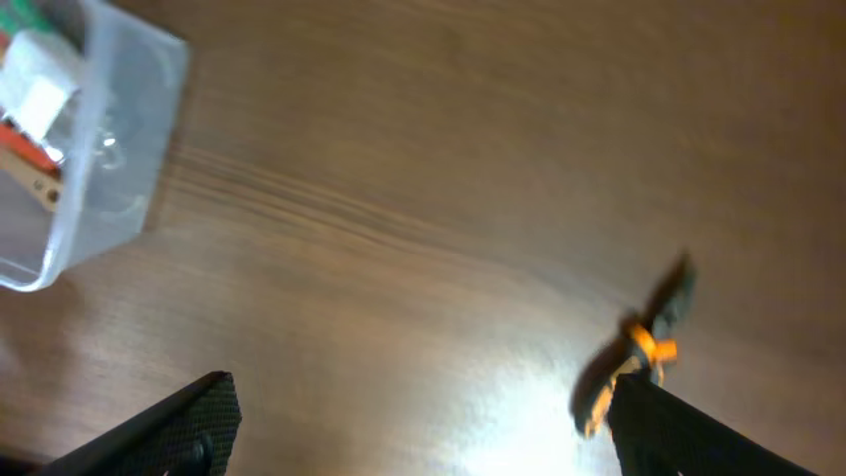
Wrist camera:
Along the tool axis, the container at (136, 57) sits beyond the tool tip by 21.4 cm.
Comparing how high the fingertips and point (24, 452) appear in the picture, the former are higher.
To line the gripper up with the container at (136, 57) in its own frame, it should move 17.8 cm left and 6.3 cm up.
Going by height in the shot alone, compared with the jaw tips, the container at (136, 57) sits higher.
